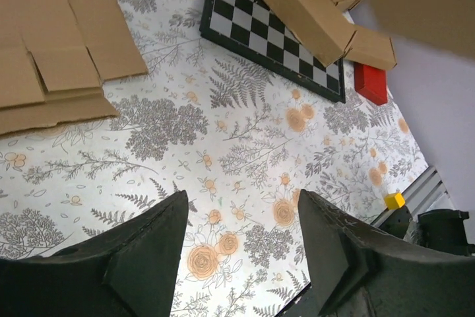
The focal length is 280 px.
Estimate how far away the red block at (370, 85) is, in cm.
65.3
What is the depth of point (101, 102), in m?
0.315
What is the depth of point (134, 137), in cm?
34.8
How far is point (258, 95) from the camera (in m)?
0.478
